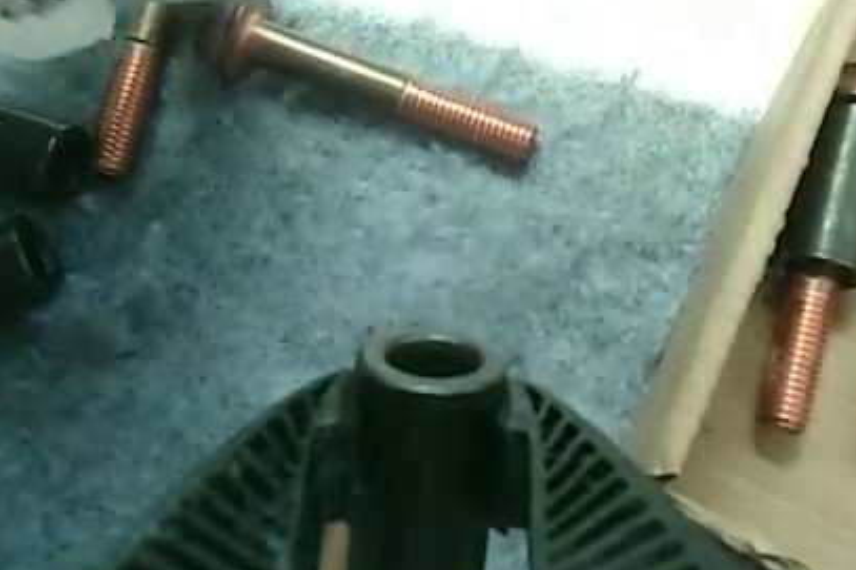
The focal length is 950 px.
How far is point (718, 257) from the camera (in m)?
0.167
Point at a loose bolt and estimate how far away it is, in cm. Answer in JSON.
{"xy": [371, 85], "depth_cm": 20.0}
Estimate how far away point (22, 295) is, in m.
0.185
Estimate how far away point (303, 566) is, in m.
0.094
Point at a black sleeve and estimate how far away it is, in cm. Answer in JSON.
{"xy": [421, 489], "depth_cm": 11.2}
